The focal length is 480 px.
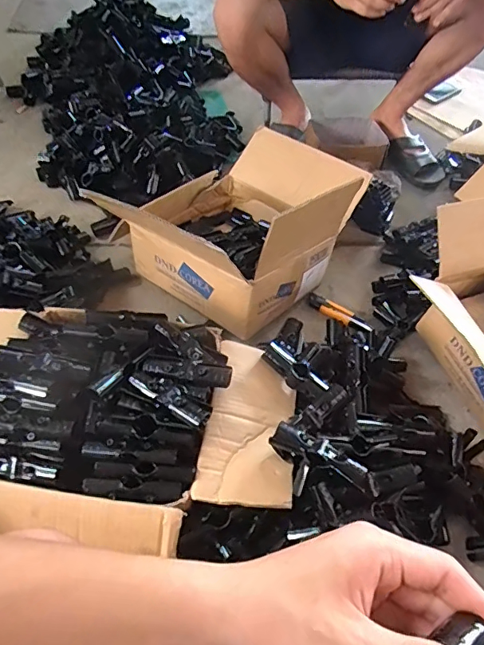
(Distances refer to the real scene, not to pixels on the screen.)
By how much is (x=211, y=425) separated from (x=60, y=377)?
0.748 ft

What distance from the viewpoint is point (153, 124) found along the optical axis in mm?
1197

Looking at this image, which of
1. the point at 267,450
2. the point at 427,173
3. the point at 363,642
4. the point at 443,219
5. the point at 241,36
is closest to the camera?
the point at 363,642

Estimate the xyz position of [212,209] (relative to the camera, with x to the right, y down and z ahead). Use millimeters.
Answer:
(-68, -263, 1126)

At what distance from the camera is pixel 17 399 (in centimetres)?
67.5

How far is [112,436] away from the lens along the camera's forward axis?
0.672 m

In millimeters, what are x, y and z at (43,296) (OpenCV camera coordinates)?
(-376, -48, 928)

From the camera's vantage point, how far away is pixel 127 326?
0.782m

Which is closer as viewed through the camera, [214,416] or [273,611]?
[273,611]

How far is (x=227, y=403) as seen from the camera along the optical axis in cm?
73.4

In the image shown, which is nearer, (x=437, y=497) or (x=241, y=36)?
(x=437, y=497)

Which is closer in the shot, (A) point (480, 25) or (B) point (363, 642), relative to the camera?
(B) point (363, 642)

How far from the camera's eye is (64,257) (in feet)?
3.348

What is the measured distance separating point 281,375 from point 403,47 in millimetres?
991

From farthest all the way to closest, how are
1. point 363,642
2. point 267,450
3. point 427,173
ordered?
point 427,173, point 267,450, point 363,642

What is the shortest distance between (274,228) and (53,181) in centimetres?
72.3

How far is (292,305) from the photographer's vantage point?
3.276 feet

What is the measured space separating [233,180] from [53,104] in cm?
68.3

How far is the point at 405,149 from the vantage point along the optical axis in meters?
1.360

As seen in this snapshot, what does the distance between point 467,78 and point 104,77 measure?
4.319 ft

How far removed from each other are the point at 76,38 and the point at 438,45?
105.3 centimetres

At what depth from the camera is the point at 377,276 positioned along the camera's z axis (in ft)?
3.618

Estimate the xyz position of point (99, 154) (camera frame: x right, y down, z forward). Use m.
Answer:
(-0.351, -0.414, 1.198)
